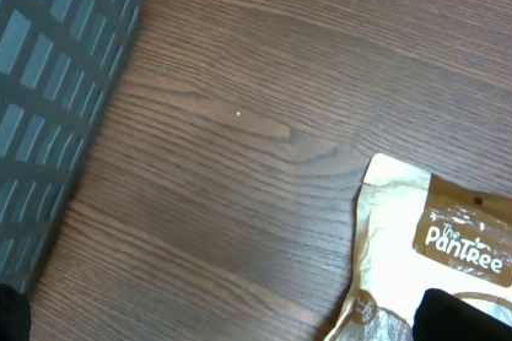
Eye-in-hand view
<question>Along the approach vector, what's the offset from the TCP to the snack bag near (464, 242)?</question>
<answer>Approx. 152 millimeters.</answer>
<question>Could you work out how far sideways the hand must move to line up with the snack bag?</question>
<answer>Right 174 millimeters.</answer>
